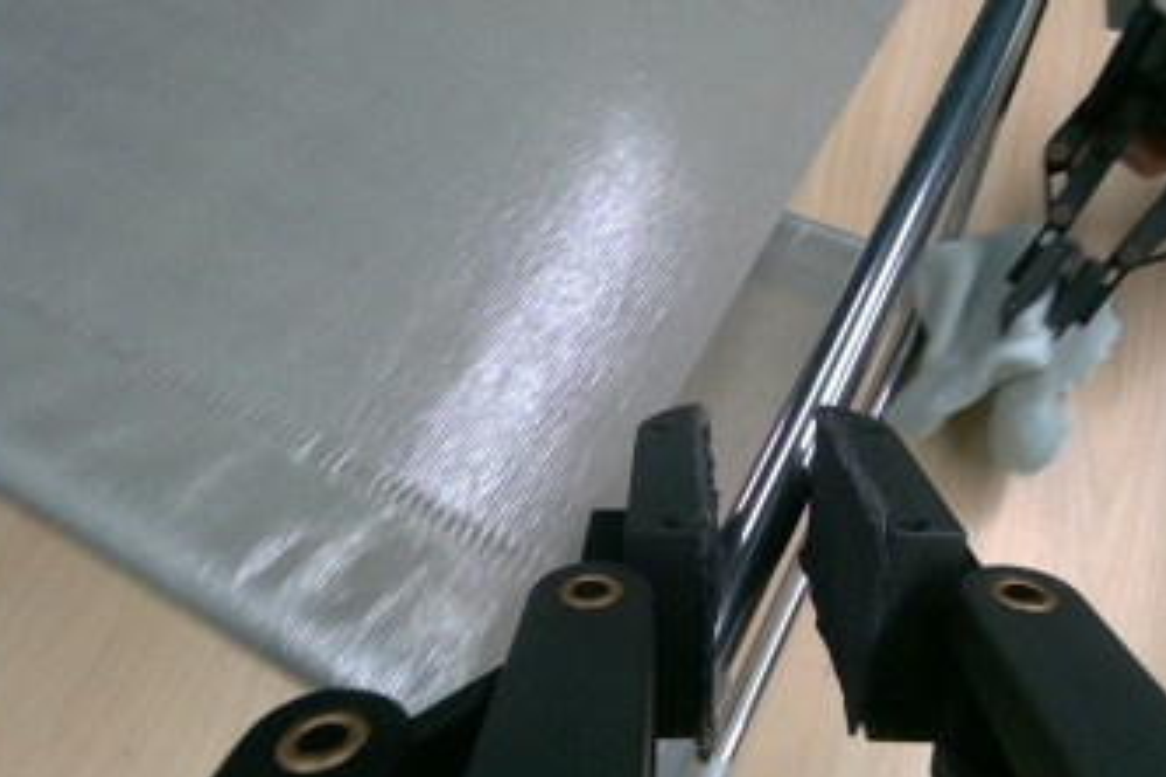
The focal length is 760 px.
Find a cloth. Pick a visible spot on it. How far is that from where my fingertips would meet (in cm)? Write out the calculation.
Where the fingertips would meet: pixel (758, 470), depth ≈ 11.4 cm
Cloth: pixel (1020, 365), depth ≈ 27.7 cm
Ahead = object depth - fingertip depth = 27.7 - 11.4 = 16.3 cm
Right of the fingertips ≈ 11.0 cm
Down from the fingertips ≈ -2.8 cm
Straight-line distance = √(ahead² + right² + down²) = √(16.3² + 11.0² + (-2.8)²) = 19.9 cm
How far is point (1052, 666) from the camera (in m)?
0.061
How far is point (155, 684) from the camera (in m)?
0.290
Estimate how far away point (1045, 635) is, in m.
0.064
